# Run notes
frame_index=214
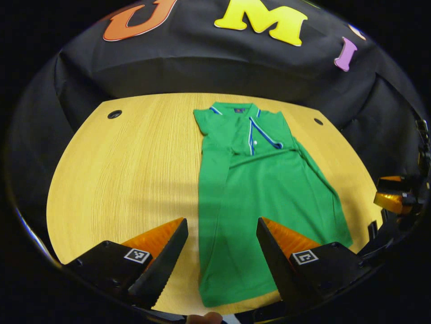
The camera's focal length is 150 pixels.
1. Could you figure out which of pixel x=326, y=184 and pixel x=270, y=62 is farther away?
pixel x=270, y=62
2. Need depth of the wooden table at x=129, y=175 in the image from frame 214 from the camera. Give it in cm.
24.1cm
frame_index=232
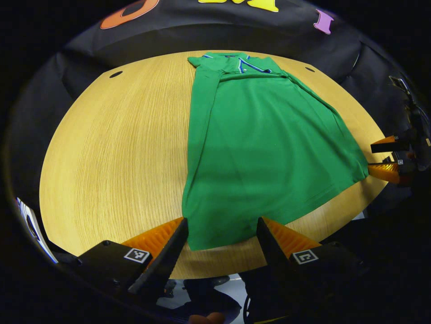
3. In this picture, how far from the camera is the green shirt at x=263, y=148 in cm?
17.7cm
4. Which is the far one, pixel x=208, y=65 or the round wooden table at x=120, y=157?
pixel x=208, y=65
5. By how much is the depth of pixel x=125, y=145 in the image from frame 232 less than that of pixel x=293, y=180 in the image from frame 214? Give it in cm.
8.8cm
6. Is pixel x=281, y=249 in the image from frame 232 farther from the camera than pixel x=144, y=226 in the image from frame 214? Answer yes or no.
no
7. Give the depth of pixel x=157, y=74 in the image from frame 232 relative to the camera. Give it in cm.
29.1cm
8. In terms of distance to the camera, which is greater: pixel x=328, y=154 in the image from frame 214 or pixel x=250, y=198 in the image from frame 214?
pixel x=328, y=154 in the image from frame 214
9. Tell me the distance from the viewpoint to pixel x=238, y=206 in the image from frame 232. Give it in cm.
14.5cm
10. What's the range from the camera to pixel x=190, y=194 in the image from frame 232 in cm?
15.1cm
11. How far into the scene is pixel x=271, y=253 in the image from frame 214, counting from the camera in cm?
8.5cm
